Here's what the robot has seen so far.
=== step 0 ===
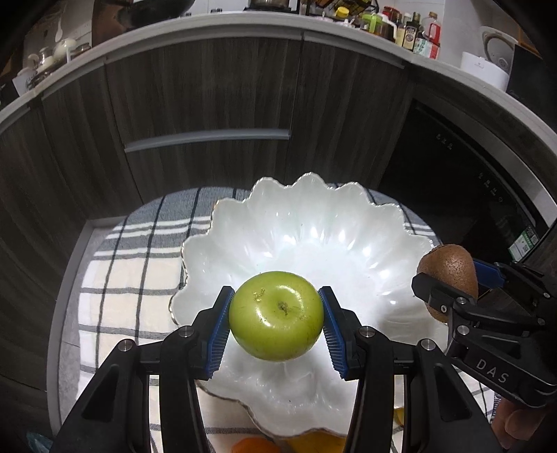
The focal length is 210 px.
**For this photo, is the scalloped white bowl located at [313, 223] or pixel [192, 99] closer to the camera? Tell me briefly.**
The scalloped white bowl located at [313, 223], by the look of it.

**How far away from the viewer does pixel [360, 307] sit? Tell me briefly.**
8.9in.

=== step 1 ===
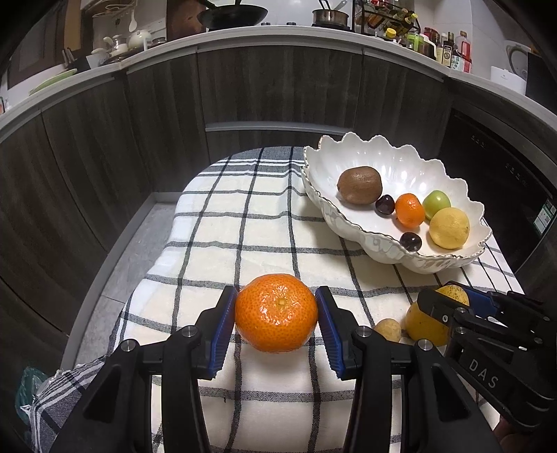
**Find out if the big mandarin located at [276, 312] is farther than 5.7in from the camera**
no

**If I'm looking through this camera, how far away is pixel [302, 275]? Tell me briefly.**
Approximately 8.4in.

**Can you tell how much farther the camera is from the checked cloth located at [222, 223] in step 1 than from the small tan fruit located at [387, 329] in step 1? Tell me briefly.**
The checked cloth located at [222, 223] in step 1 is 4.6in farther back.

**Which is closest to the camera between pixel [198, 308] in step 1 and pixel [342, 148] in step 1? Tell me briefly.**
The nearer one is pixel [198, 308] in step 1.

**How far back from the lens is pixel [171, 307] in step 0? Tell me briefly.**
Looks like 5.8in.

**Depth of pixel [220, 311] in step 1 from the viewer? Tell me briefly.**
3.6in or so.

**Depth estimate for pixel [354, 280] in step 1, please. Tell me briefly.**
The depth is 8.3in.

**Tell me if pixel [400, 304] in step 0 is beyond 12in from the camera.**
no

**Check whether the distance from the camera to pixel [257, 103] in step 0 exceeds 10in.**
yes

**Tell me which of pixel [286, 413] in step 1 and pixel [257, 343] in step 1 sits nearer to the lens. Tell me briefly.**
Pixel [257, 343] in step 1 is nearer the lens.

